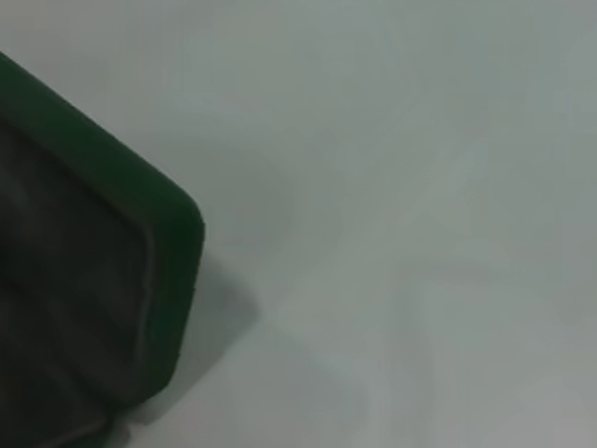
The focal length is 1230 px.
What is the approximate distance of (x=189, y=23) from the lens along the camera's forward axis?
430mm

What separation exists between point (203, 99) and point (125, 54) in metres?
0.034

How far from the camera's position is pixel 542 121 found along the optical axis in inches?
15.84

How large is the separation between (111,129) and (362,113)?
8.1 cm

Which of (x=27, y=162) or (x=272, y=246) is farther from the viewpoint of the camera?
(x=272, y=246)

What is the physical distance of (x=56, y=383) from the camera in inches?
12.21

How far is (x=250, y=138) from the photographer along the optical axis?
394mm

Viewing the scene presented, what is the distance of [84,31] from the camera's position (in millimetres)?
425

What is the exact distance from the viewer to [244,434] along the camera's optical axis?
32.3cm

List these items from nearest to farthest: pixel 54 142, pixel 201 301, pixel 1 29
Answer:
1. pixel 54 142
2. pixel 201 301
3. pixel 1 29

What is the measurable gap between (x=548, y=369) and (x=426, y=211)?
0.065 m

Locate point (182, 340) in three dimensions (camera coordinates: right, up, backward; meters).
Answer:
(-0.029, -0.029, -0.312)

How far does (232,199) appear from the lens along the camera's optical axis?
37.6 centimetres

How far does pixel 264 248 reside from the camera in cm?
36.4

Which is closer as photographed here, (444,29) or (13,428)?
(13,428)

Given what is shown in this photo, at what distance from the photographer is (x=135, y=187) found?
28.8 cm

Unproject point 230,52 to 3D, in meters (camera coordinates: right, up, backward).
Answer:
(-0.023, 0.058, -0.421)

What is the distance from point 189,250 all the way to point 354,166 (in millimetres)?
108

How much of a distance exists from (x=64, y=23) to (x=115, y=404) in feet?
0.544

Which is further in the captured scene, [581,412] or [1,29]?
[1,29]

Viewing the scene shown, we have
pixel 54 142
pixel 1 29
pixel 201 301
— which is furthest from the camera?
pixel 1 29

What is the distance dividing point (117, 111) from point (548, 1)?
0.161 metres

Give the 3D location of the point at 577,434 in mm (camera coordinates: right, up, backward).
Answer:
(74, -56, -325)
